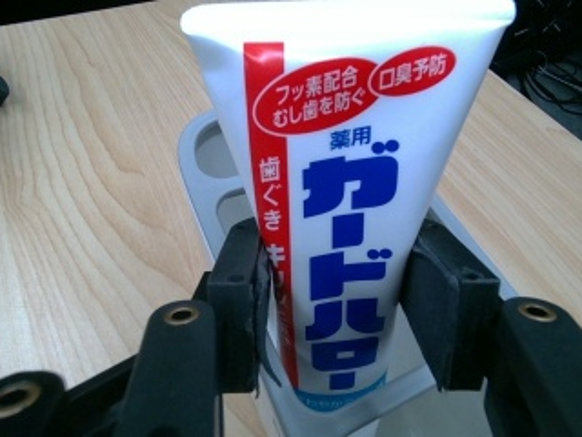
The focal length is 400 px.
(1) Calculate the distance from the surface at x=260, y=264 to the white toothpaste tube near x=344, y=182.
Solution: 2.4 cm
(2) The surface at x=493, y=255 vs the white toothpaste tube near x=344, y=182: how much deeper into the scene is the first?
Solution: 19.2 cm
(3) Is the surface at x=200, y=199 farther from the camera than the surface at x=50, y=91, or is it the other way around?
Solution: the surface at x=50, y=91
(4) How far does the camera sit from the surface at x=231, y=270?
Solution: 7.4 cm
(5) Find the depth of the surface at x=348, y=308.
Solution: 8.4 cm
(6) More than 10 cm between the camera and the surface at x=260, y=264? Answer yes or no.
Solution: no
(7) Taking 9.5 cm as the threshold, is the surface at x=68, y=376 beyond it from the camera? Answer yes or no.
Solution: yes
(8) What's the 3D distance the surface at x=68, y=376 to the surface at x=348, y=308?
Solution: 17.8 cm
